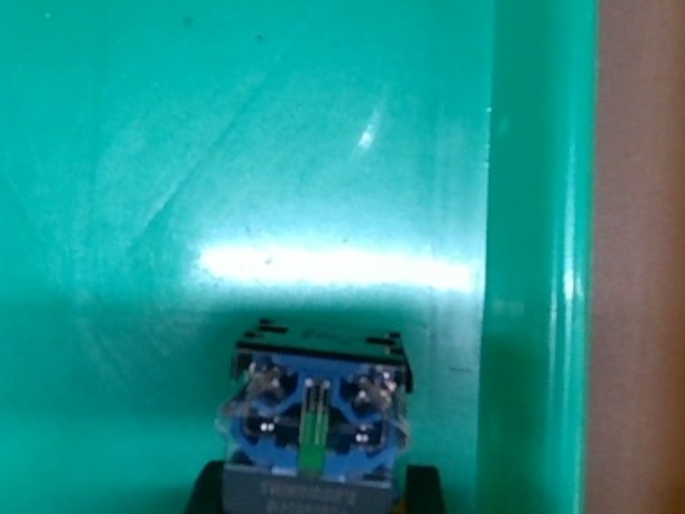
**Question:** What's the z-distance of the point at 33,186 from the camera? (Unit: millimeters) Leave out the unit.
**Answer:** 189

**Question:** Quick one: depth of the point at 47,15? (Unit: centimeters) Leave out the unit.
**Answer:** 19.2

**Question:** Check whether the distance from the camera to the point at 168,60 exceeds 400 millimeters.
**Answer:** no

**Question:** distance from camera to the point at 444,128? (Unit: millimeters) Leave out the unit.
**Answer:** 190

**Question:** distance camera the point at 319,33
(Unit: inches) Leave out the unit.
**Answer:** 7.6

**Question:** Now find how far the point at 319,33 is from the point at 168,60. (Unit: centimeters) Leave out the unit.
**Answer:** 4.2

